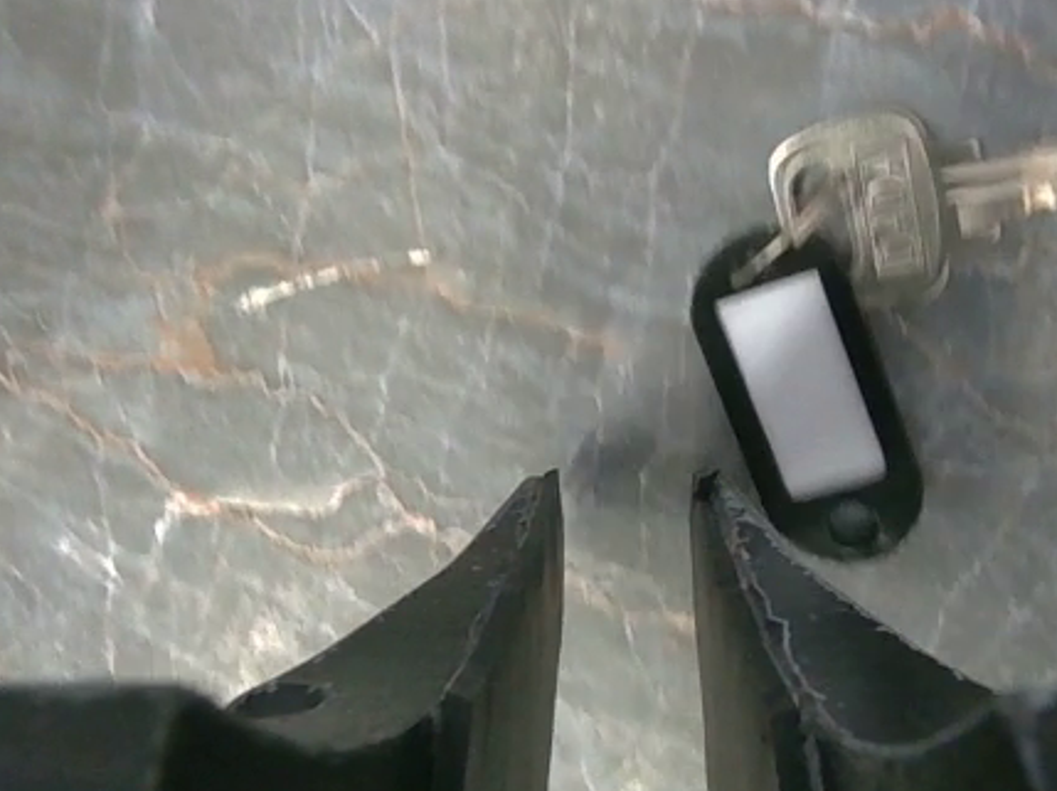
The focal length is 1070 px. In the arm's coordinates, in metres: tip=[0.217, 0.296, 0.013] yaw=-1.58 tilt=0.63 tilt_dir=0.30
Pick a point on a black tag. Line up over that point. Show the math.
Black tag: pixel (784, 336)
Where the gripper would land: (634, 484)
Error right in the picture ≈ 0.021 m
Error up in the picture ≈ 0.023 m
Picture right, in the arm's axes = (cos(yaw), sin(yaw)) = (cos(-1.58), sin(-1.58)) = (-0.009, -1.000)
Picture up, in the arm's axes = (-sin(yaw), cos(yaw)) = (1.000, -0.009)
Move = error right × picture right + error up × picture up = 0.021 × (-0.009, -1.000) + 0.023 × (1.000, -0.009) = (0.023, -0.021) m
Target = tip + move = (0.217, 0.296) + (0.023, -0.021) = (0.240, 0.275) m
Distance to move = √(0.023² + (-0.021)²) = 0.031 m
Lined up already (within 0.02 m)? 0.031 ≥ 0.02, so no
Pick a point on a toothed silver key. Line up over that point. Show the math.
Toothed silver key: pixel (885, 188)
Where the gripper would land: (634, 484)
Error right in the picture ≈ 0.033 m
Error up in the picture ≈ 0.043 m
Picture right, in the arm's axes = (cos(yaw), sin(yaw)) = (cos(-1.58), sin(-1.58)) = (-0.009, -1.000)
Picture up, in the arm's axes = (-sin(yaw), cos(yaw)) = (1.000, -0.009)
Move = error right × picture right + error up × picture up = 0.033 × (-0.009, -1.000) + 0.043 × (1.000, -0.009) = (0.043, -0.033) m
Target = tip + move = (0.217, 0.296) + (0.043, -0.033) = (0.260, 0.263) m
Distance to move = √(0.043² + (-0.033)²) = 0.054 m
Lined up already (within 0.02 m)? 0.054 ≥ 0.02, so no
